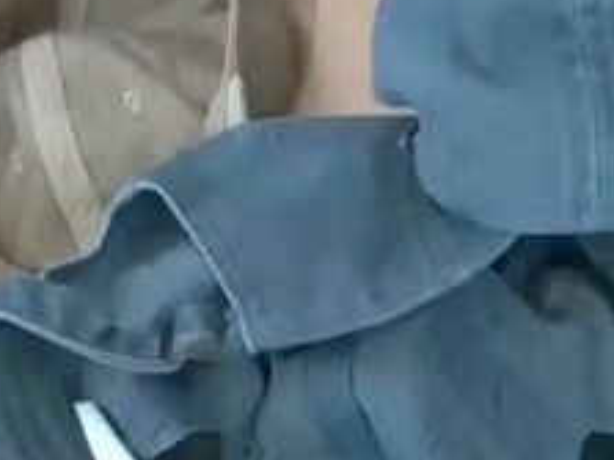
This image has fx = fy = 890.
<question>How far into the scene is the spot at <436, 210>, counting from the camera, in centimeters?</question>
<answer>~25.2 cm</answer>
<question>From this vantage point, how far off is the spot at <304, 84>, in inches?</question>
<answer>~13.9 in</answer>
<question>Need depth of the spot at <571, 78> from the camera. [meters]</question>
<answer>~0.219 m</answer>
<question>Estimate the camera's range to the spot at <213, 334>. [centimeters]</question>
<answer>~25.0 cm</answer>
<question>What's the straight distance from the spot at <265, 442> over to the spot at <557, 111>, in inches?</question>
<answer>~4.9 in</answer>
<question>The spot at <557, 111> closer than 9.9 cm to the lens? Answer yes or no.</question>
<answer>no</answer>
